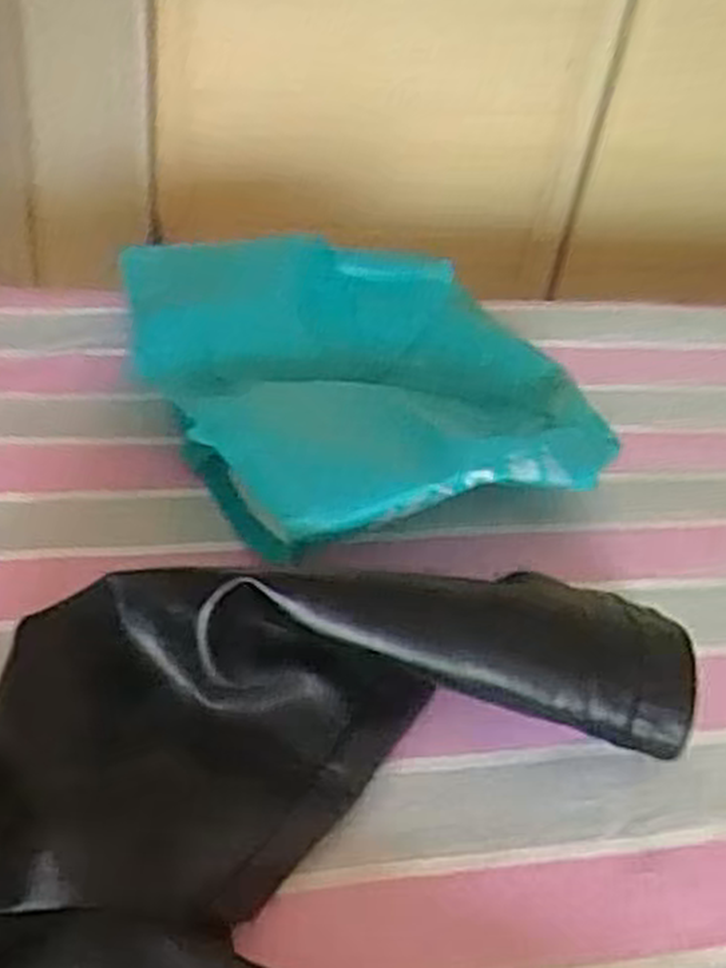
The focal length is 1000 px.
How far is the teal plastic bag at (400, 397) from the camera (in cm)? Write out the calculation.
Edges: (141, 381), (574, 381)
Actual size ≈ 34.7 cm
Apparent size = 574 - 141 = 433 px
Depth = focal length * actual size / apparent size = 1000 * 34.7 / 433 = 80.1 cm
